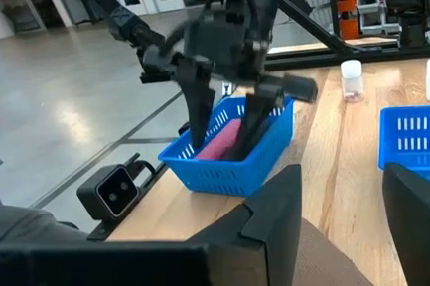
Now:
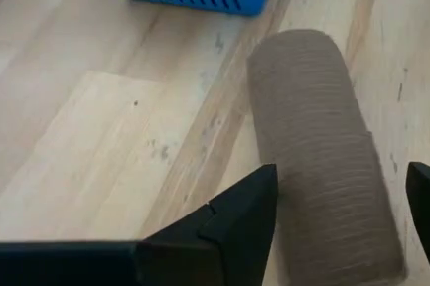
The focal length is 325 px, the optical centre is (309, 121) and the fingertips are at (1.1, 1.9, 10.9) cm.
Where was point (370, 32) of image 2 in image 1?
[334, 201]
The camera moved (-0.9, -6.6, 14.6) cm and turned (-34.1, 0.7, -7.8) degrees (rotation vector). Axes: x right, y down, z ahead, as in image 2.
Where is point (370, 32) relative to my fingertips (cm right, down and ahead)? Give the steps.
Match in image 1: (334, 201)
Lens distortion: small
With the camera's turn undone = (334, 201) rotated by (34.1, -0.7, 7.8) degrees = (333, 4)
Disparity in x = 333 − 370 = -37 px
Pixels from centre = 333 − 309 = 24 px
Depth = (focal length × move right − pixels from centre × move ahead) ÷ disparity = (325 × (-0.9) − 24 × 14.6) ÷ (-37) = (-292.5 − 350.4) ÷ (-37) = -642.9 ÷ (-37) = 17.4 cm
Right of the camera = (x − centre x) × depth ÷ focal length = (370 − 309) × 17.4 ÷ 325 = 3.3 cm
Down from the camera = (y − centre y) × depth ÷ focal length = (32 − 121) × 17.4 ÷ 325 = -4.8 cm
Offset = (right, down, depth) − fingertips = (3.3, -4.8, 17.4) − (1.1, 1.9, 10.9) = (2.2, -6.7, 6.5) cm
Between the fingers? no
